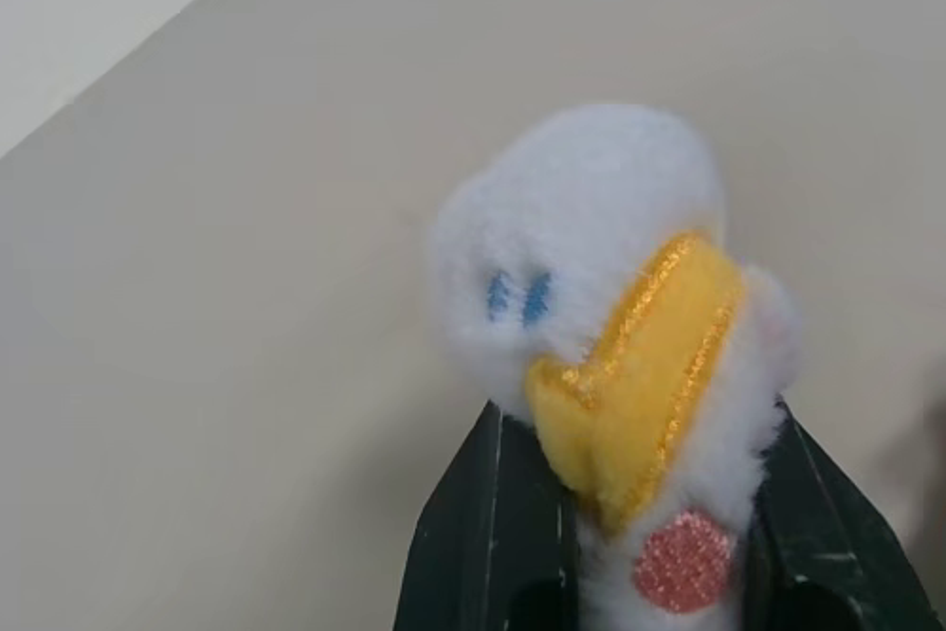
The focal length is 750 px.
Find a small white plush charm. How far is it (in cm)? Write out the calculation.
Pixel: (590, 298)
Edge pixels: (538, 126), (741, 621)
Apparent size = √((741 − 538)² + (621 − 126)²) = 535 px
Physical size ≈ 5.3 cm
Depth = focal length × physical size / apparent size = 750 × 5.3 / 535 = 7.4 cm
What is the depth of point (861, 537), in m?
0.065
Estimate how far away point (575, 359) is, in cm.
6.8
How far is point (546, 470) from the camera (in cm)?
6.9
